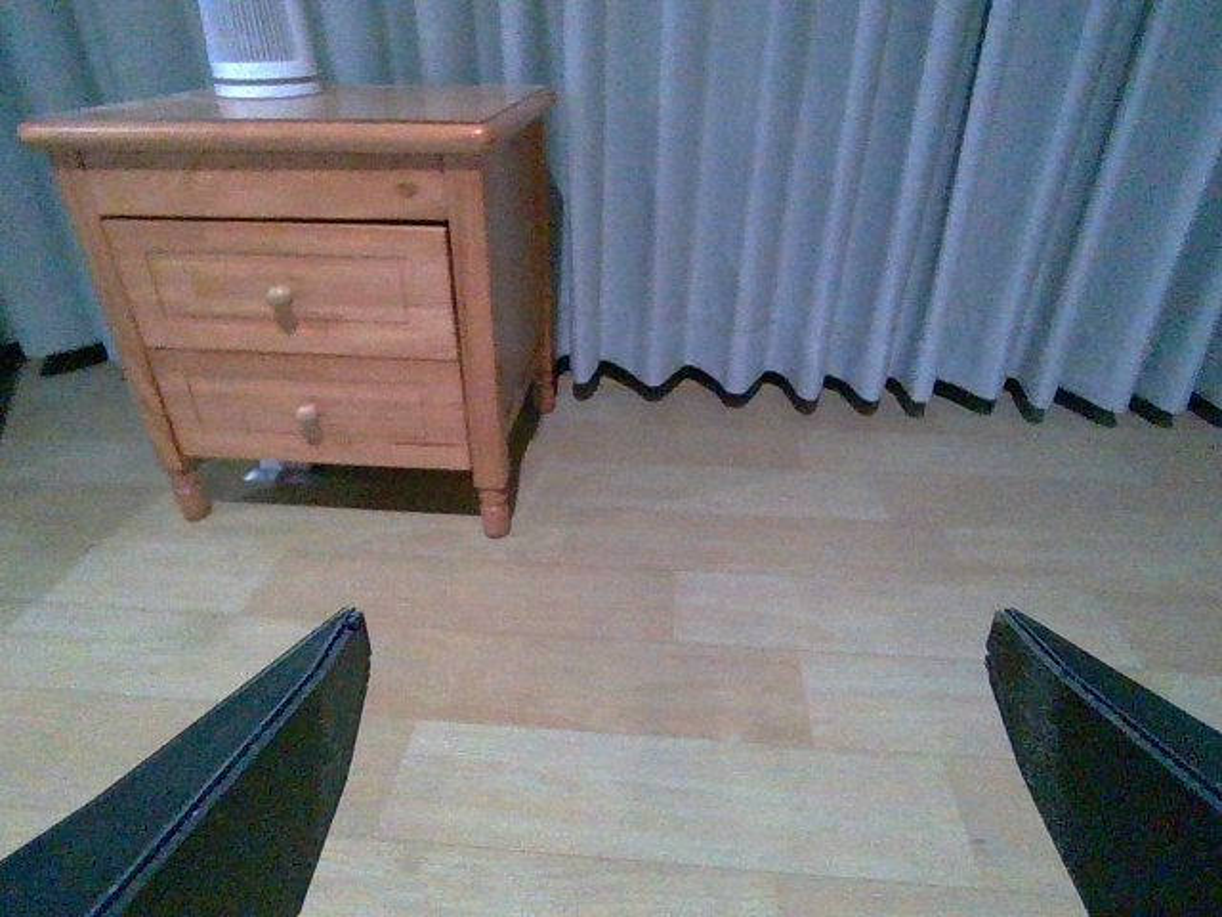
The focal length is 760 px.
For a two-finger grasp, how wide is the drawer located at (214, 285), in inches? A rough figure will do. 5
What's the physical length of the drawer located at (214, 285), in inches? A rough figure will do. 14
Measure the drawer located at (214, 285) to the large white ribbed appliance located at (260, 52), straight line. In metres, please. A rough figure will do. 0.29
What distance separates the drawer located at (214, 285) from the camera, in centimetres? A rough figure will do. 81
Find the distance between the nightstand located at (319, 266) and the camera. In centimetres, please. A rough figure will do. 79
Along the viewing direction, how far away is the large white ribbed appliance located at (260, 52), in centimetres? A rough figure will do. 86
